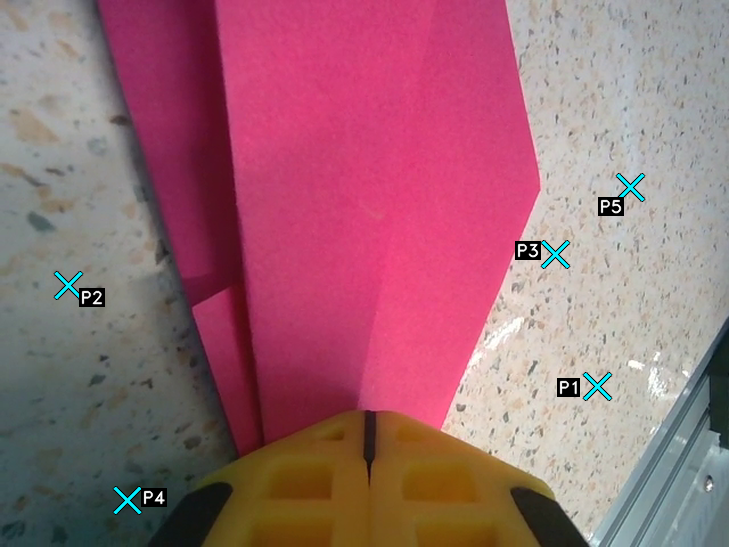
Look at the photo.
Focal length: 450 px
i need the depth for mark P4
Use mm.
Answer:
68 mm
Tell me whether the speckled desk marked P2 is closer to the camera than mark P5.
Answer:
yes
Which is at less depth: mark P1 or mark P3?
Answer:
mark P3
